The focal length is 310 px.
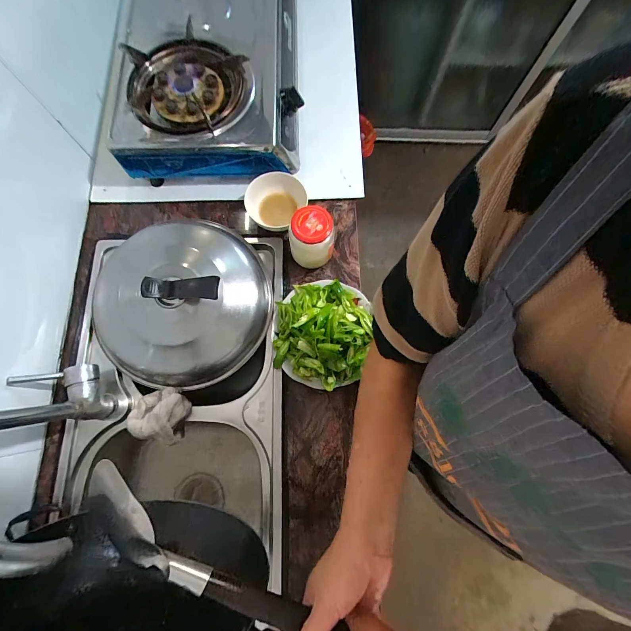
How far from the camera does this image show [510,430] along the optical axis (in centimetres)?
20.5

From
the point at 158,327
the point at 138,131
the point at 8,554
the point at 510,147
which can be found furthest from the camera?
the point at 138,131

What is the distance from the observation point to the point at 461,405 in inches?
9.30

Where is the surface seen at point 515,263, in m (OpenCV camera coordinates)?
(0.123, -0.032, 0.190)

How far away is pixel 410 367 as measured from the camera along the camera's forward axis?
35.5 cm

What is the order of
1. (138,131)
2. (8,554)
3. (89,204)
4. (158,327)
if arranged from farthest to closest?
(89,204) > (138,131) > (158,327) > (8,554)

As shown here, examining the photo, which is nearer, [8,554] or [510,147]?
[510,147]

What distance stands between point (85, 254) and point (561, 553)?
855 millimetres

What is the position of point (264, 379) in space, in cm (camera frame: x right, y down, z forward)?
(-9.6, 12.1, 58.6)

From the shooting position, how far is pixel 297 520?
0.526 meters

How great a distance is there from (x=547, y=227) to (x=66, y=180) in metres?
0.790

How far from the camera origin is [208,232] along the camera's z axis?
60.1 cm

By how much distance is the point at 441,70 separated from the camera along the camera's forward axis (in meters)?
1.166

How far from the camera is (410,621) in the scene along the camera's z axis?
129.9cm

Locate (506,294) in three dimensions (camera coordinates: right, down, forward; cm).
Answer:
(12.2, -1.3, 19.7)

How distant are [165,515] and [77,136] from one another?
1184 mm

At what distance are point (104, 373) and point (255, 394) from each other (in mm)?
296

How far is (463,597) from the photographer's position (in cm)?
128.6

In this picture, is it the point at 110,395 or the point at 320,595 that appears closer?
the point at 320,595

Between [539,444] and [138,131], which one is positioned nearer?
[539,444]

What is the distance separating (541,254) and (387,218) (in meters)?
1.533

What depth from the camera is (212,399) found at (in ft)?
2.389

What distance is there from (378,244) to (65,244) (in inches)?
53.54
